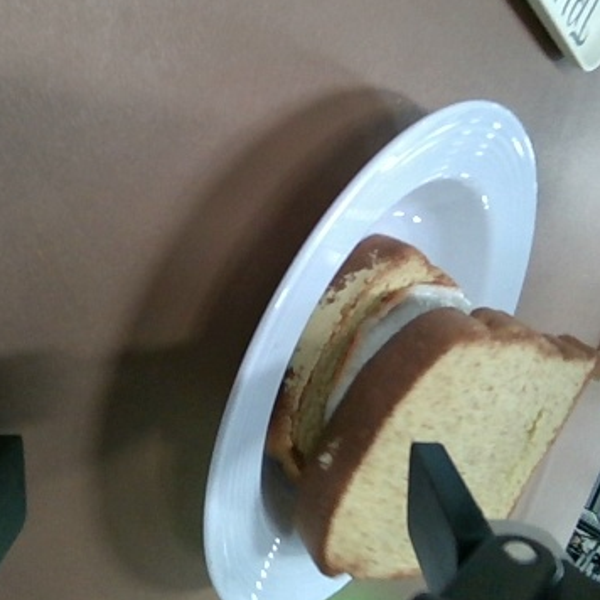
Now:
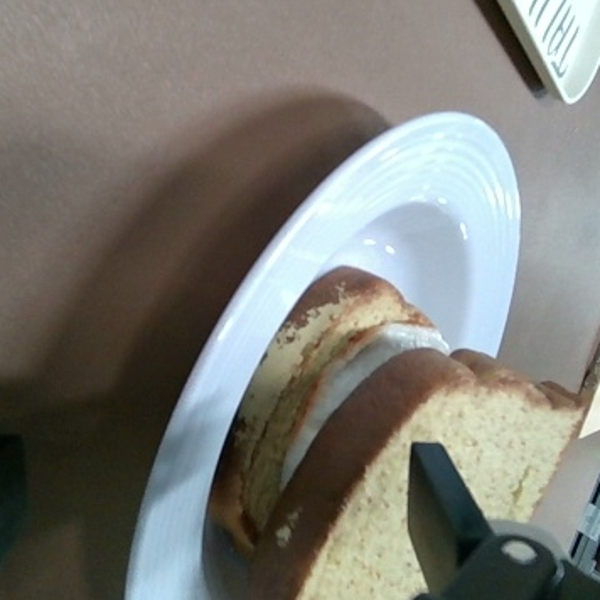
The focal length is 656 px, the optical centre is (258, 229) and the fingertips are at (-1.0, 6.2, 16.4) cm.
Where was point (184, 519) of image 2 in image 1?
[247, 455]
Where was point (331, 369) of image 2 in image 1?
[366, 326]
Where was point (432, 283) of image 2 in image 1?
[455, 247]
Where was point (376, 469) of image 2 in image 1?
[403, 408]
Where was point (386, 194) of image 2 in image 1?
[414, 174]
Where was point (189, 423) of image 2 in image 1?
[250, 378]
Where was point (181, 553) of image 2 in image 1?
[245, 482]
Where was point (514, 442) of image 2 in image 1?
[528, 388]
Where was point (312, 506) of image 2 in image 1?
[349, 437]
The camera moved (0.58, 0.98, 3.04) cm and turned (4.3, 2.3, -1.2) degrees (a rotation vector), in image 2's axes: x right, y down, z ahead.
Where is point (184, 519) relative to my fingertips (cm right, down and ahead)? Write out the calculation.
Same point in image 1: (247, 455)
Lens distortion: small
Without the rotation = (247, 455) rotated by (-4.3, -2.3, 1.2) degrees = (214, 512)
Parallax in x = 214 − 184 = 30 px
Pixels from centre = 214 − 258 = -44 px
Depth = (focal length × move right − pixels from centre × move ahead) / parallax = (656 × 0.58 − (-44) × 3.04) / 30 = (380.48 − (-133.76)) / 30 = 514.24 / 30 = 17.1 cm
Right of the camera = (x − centre x) × depth / focal length = (184 − 258) × 17.1 / 656 = -1.9 cm
Down from the camera = (y − centre y) × depth / focal length = (519 − 229) × 17.1 / 656 = 7.6 cm
From the fingertips = (right, down, depth) − fingertips = (-1.9, 7.6, 17.1) − (-1.0, 6.2, 16.4) = (-0.9, 1.4, 0.7) cm
Is that point where the fingertips would close? maybe
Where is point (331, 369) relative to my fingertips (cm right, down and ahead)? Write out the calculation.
Same point in image 1: (366, 326)
Lens distortion: small, but the parallax is too slight for a reliable depth
Depth by eye ≈ 20.9 cm
Right of the camera = (x − centre x) × depth / focal length = (331 − 258) × 20.9 / 656 = 2.3 cm
Down from the camera = (y − centre y) × depth / focal length = (369 − 229) × 20.9 / 656 = 4.5 cm
From the fingertips = (right, down, depth) − fingertips = (2.3, 4.5, 20.9) − (-1.0, 6.2, 16.4) = (3.3, -1.7, 4.5) cm
Is that point where the fingertips would close? no
